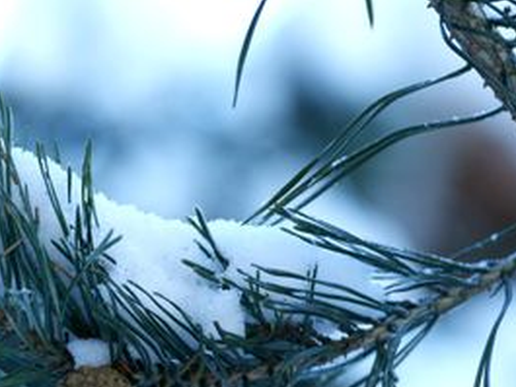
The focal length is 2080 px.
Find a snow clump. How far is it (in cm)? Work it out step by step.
Pixel: (180, 246)
Edges: (20, 199), (382, 296)
Size in the image = sqrt((382 - 20)**2 + (296 - 199)**2) = 375 px
Actual size ~ 13.2 cm
Depth = focal length * actual size / size in the image = 2080 * 13.2 / 375 = 73.2 cm
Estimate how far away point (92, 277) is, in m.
0.72
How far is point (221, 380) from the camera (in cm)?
73.1
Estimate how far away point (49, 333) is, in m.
0.72
